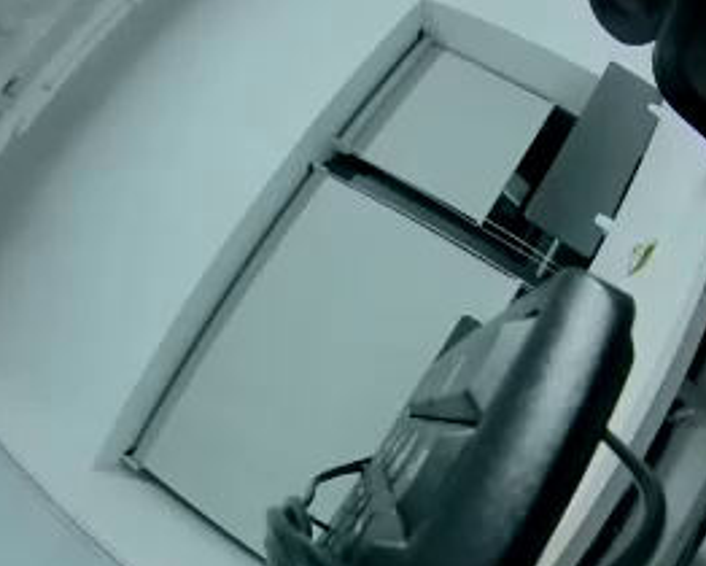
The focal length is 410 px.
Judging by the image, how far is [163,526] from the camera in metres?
1.04

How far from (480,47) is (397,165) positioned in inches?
26.80

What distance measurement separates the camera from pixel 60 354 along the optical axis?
4.037 ft

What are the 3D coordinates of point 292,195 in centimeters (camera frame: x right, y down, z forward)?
(-21.8, -32.4, 150.5)

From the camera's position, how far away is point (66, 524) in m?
0.80

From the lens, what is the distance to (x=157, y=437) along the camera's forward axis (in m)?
1.26

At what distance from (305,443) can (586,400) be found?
126.2 centimetres

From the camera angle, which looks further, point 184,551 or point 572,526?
point 184,551

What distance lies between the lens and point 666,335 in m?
0.51

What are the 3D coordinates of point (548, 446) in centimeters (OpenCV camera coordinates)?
(3.8, 3.0, 6.9)

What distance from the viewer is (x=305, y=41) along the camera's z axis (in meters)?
1.55

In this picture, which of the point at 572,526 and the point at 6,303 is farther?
the point at 6,303

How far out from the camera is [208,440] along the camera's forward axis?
4.071 feet

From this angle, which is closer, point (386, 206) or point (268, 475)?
point (268, 475)

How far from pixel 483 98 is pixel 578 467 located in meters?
1.84

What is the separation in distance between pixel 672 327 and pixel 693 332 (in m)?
0.04

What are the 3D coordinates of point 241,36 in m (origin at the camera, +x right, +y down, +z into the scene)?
(-0.442, -1.033, 1.600)

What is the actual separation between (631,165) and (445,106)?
0.74m

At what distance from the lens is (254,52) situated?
1.56m

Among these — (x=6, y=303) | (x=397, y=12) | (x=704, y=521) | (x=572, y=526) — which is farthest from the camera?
(x=397, y=12)

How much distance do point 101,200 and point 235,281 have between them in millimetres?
620

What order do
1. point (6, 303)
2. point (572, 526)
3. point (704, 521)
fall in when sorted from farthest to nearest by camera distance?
point (6, 303) > point (704, 521) > point (572, 526)

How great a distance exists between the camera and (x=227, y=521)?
1.15 meters
